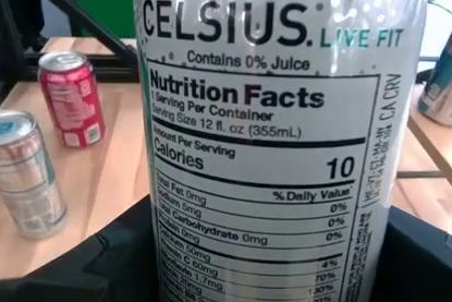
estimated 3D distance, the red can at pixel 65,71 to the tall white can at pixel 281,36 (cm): 43.2
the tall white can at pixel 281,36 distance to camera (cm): 5.2
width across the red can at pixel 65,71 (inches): 2.5
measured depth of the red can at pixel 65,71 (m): 0.423
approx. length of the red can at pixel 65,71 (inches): 4.9
